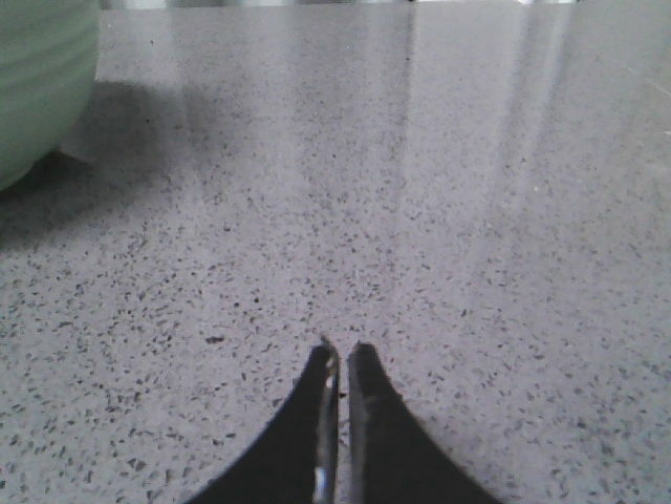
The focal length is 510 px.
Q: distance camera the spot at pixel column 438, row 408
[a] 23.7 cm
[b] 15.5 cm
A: b
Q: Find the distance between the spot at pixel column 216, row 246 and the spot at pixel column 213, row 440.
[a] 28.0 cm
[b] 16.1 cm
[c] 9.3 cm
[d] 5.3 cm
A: c
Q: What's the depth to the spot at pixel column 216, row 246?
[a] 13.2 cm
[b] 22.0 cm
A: b
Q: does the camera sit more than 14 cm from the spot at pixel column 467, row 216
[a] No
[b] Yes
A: b
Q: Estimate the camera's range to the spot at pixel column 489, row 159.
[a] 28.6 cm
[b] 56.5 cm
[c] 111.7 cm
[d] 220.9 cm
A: a
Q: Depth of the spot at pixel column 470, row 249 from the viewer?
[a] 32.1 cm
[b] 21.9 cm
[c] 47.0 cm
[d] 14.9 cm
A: b
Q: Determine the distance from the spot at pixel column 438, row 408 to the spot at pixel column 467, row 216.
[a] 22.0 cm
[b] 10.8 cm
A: b
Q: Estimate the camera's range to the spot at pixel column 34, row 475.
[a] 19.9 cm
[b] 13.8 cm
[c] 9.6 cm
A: b
